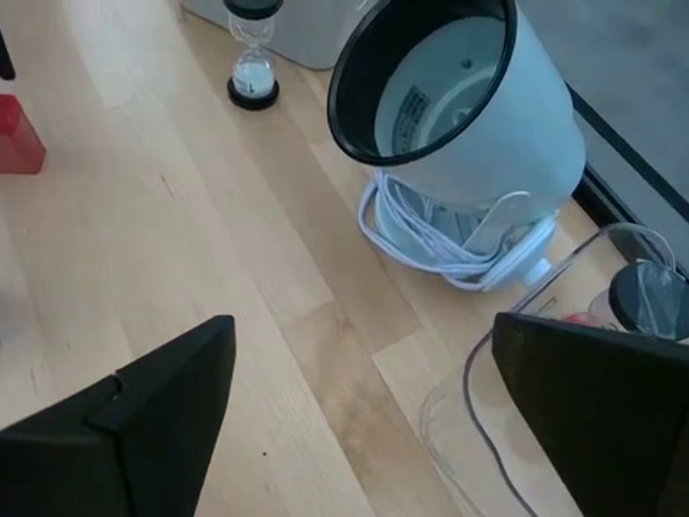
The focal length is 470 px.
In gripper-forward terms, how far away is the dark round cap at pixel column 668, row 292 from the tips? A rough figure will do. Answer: 136 mm
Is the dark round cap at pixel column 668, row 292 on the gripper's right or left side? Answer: Right
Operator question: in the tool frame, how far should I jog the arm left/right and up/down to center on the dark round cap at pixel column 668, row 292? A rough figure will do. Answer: Right 176 mm / down 52 mm
